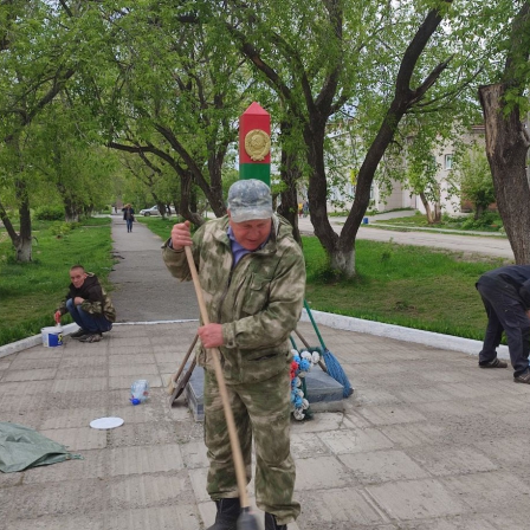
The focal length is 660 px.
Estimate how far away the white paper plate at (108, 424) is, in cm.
524.6
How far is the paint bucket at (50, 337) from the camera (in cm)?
814.8
